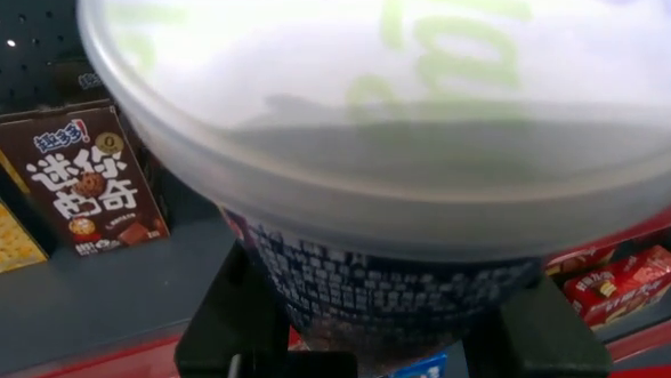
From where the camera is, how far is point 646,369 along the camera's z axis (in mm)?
1001

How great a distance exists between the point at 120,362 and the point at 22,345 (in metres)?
0.085

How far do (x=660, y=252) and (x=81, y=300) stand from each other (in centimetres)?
92.3

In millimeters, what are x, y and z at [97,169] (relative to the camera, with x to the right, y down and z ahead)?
(-204, -17, 321)

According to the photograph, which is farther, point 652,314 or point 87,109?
point 652,314

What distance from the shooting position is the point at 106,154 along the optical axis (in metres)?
0.316

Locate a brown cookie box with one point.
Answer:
(81,177)

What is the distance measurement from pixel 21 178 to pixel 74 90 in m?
0.132

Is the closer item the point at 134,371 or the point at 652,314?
the point at 134,371

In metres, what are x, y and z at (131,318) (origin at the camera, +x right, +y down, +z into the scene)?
(-0.174, 0.111, 0.319)

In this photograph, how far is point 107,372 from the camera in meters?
0.295

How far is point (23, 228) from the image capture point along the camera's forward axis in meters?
0.344

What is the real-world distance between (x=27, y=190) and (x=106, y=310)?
138 mm

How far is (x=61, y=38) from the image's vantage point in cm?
41.0

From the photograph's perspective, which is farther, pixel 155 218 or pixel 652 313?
pixel 652 313

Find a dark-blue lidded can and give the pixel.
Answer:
(395, 154)

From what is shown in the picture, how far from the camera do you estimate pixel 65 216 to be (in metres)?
0.339

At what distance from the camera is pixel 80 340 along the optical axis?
0.998 ft

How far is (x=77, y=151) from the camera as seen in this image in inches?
12.09
